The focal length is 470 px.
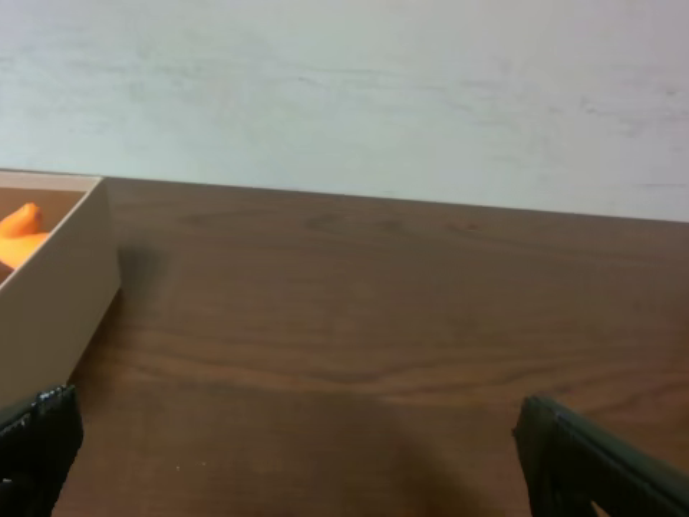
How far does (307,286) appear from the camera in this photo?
0.430 m

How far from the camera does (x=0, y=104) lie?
1.788 feet

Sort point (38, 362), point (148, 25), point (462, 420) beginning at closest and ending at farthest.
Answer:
1. point (38, 362)
2. point (462, 420)
3. point (148, 25)

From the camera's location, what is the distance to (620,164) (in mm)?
613

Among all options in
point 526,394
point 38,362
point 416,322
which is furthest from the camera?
point 416,322

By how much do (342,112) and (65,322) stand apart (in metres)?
0.399

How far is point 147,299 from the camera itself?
0.386 m

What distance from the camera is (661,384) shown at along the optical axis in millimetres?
372

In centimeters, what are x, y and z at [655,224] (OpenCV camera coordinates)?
(39.4, -4.3, 63.6)

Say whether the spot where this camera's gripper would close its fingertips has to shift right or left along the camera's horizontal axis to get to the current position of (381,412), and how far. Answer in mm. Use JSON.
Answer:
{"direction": "right", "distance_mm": 34}

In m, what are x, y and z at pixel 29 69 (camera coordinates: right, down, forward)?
(-0.384, -0.231, 0.525)

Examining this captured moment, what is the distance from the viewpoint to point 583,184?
0.625 m

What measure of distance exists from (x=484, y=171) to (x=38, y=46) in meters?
0.566

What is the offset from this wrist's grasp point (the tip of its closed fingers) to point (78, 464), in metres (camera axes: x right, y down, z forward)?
(-0.142, 0.084, 0.157)

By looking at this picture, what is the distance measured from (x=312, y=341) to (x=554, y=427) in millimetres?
288

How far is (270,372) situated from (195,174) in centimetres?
36.3

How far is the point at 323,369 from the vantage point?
0.342m

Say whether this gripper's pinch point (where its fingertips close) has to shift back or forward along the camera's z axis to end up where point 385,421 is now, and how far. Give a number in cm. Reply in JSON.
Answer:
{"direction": "forward", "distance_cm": 21.4}

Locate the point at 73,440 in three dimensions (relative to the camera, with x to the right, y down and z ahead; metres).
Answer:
(-0.056, 0.038, 0.091)

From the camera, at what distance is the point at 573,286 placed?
480 millimetres

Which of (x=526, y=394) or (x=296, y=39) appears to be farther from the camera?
(x=296, y=39)

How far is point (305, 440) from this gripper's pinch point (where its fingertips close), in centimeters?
20.8

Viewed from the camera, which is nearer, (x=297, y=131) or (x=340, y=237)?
(x=340, y=237)

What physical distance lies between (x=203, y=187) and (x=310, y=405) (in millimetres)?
380

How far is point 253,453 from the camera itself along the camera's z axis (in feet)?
0.899

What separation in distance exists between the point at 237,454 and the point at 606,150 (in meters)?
0.563

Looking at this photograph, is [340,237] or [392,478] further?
[340,237]
